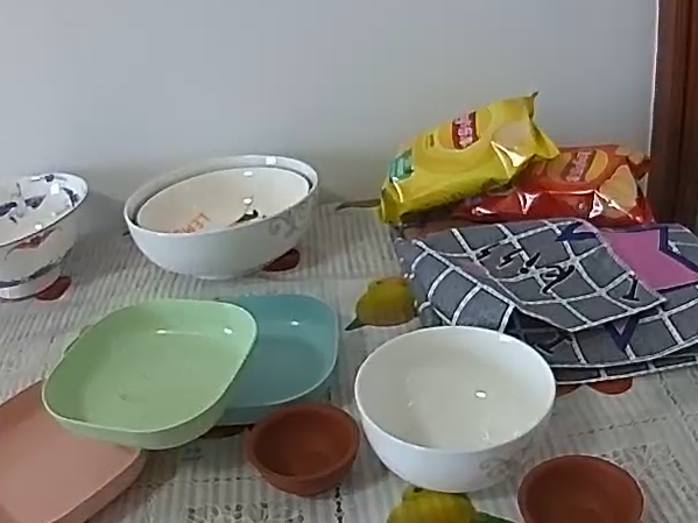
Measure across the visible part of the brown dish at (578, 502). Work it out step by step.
Actual span ~ 7.1 cm
Edges: (519, 506), (643, 506)
Apparent span = 643 - 519 = 124 px
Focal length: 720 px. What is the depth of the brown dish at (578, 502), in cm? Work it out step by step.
Depth = focal length * actual span / apparent span = 720 * 7.1 / 124 = 41.2 cm
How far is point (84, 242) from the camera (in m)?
0.745
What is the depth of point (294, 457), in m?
0.450
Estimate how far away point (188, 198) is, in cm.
73.0
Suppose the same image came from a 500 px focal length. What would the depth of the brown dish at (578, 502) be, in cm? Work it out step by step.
Depth = focal length * actual span / apparent span = 500 * 7.1 / 124 = 28.6 cm
